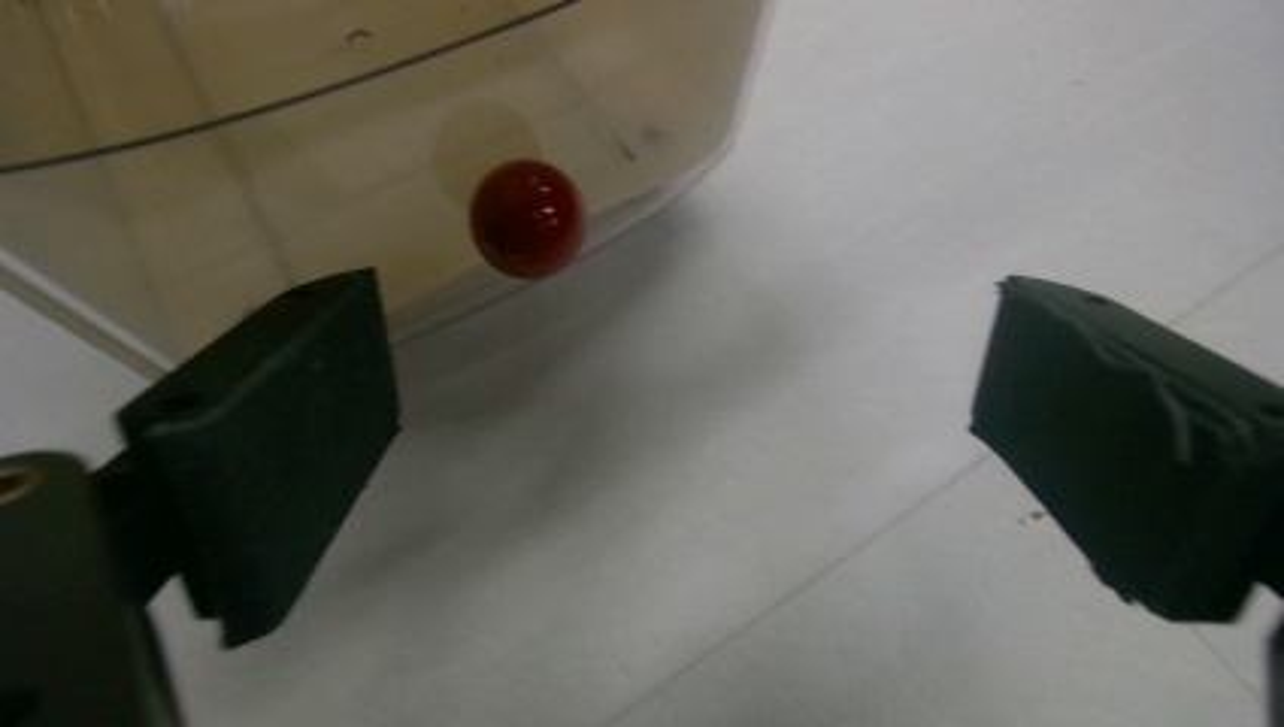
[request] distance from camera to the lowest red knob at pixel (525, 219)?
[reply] 94 millimeters
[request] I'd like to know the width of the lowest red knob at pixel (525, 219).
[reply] 17 millimeters
